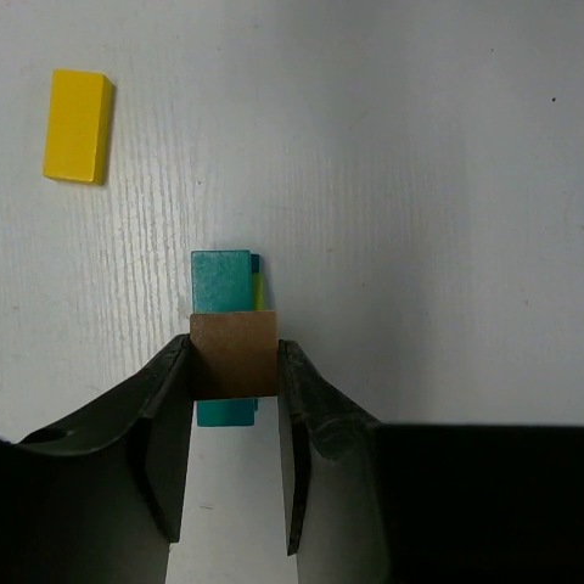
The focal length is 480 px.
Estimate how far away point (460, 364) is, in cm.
23.8
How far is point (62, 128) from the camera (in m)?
0.220
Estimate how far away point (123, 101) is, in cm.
23.0
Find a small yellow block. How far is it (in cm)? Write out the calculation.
Pixel: (82, 94)
Endpoints: (73, 180), (84, 71)
Apparent span = √((84 − 73)² + (180 − 71)²) = 110 px
Actual span ≈ 5.0 cm
Distance = focal length × actual span / apparent span = 480 × 5.0 / 110 = 21.8 cm
